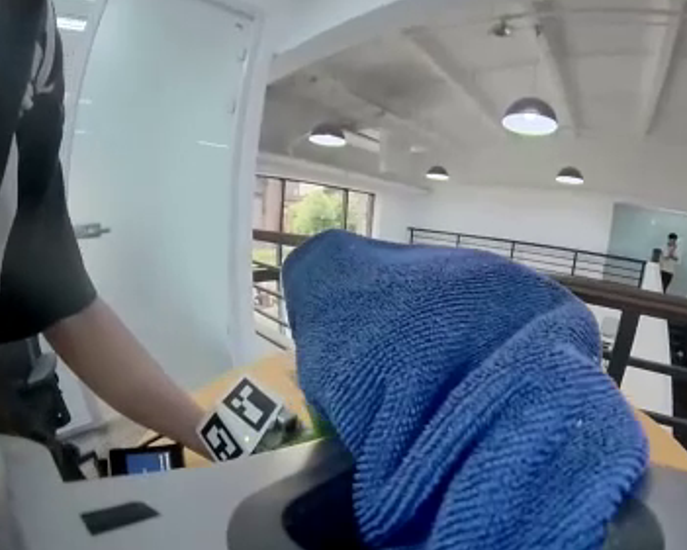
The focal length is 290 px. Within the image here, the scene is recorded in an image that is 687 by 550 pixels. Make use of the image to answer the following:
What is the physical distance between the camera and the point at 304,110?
15.582ft

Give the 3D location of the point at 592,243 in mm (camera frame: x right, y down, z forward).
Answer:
(4807, -681, 4433)

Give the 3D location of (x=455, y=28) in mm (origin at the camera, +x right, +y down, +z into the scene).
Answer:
(1090, -2996, 2794)

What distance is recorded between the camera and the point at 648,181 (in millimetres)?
3439

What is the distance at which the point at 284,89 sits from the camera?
14.515ft

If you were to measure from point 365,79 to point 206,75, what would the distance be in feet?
11.05

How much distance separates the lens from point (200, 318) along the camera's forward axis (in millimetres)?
1872

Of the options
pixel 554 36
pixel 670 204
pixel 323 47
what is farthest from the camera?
pixel 670 204

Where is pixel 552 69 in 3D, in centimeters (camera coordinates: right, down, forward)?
(248.2, -279.2, 274.0)

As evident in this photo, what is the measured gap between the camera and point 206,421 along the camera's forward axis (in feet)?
1.04

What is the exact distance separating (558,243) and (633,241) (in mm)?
1607

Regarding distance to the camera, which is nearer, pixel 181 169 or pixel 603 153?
pixel 181 169

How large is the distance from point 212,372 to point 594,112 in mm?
6399

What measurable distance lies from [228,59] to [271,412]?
2057 mm

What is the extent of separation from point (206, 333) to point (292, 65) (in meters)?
1.82

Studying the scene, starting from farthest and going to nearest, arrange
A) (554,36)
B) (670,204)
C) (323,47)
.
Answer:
(670,204) → (554,36) → (323,47)

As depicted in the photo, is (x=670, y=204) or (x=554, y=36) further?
(x=670, y=204)

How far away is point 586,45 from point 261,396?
4566 mm

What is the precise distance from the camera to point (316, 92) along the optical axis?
14.981 ft

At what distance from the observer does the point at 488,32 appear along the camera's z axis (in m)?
2.70

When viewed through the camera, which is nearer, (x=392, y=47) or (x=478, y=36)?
(x=478, y=36)

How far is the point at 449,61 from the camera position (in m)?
3.42

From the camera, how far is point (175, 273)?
1.74 metres
